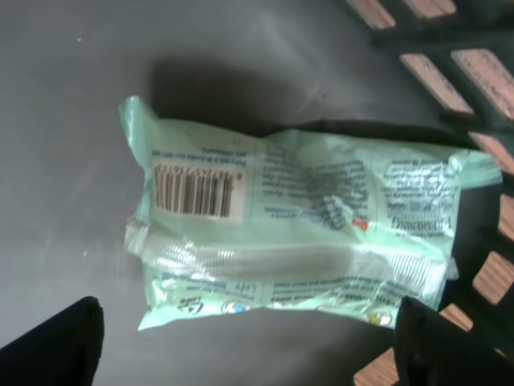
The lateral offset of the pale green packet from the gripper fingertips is 1.6 cm to the right.
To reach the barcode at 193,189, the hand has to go left.
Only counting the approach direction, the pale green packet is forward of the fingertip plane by 2.2 cm.
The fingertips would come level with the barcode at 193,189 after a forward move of 2.2 cm.
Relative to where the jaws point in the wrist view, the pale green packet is 1.8 cm up.
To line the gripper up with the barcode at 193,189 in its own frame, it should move 1.4 cm to the left and 2.8 cm up.
